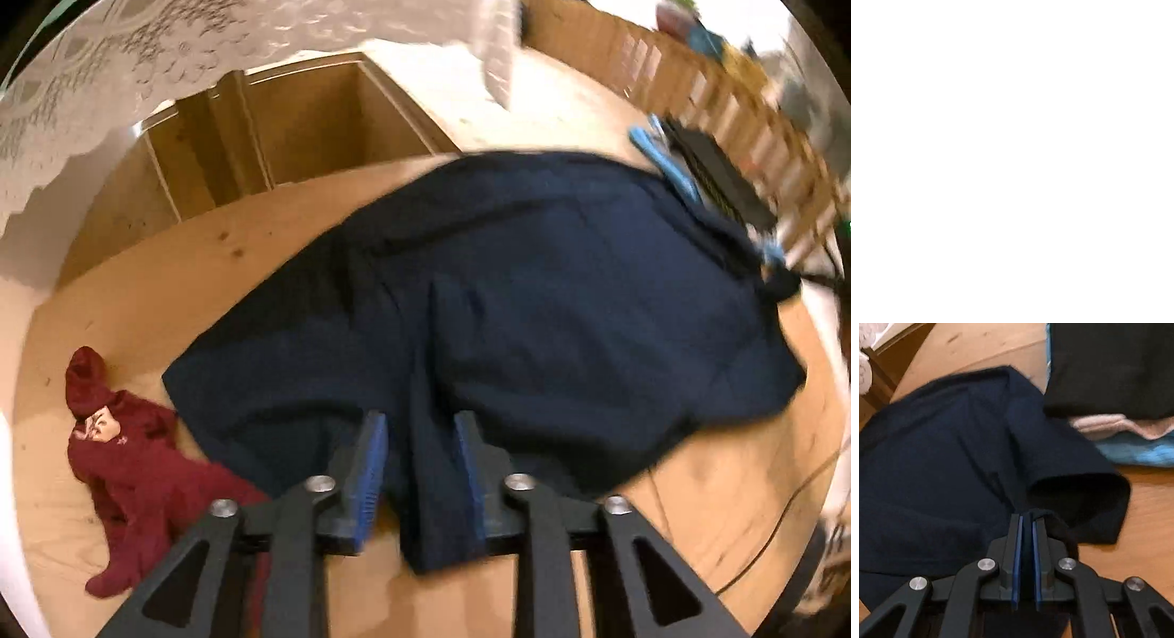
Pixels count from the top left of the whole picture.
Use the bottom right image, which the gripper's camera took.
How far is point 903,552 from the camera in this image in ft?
0.707

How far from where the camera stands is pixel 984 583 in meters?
0.074

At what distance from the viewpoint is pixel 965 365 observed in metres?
0.352

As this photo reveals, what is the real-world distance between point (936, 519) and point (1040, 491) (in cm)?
11.2

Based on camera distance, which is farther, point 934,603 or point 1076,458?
point 1076,458

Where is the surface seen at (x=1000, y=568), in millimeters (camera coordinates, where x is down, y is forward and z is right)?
(34, 81, -6)

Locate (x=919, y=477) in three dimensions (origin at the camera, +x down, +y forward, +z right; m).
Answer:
(-0.002, 0.265, -0.124)

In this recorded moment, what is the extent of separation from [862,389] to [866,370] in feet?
0.135

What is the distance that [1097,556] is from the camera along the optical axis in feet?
0.511

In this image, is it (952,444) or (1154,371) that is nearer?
(1154,371)

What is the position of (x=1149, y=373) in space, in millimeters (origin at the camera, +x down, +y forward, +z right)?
(-92, 152, 117)

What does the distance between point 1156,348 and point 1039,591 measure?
223mm

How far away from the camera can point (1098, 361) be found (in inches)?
6.77

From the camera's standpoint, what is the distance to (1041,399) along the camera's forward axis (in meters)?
0.210

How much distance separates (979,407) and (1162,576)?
0.274 m

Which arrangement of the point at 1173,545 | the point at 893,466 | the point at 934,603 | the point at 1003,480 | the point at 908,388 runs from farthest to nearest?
the point at 908,388, the point at 893,466, the point at 1003,480, the point at 1173,545, the point at 934,603

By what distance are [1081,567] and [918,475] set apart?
9.72 inches

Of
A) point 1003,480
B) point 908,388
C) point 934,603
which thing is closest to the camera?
point 934,603

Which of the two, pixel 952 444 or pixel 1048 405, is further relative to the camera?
pixel 952 444

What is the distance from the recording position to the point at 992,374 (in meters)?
0.290

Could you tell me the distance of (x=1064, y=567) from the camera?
0.077 meters

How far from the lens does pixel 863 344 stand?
0.358 metres

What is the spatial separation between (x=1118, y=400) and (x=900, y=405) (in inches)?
15.15
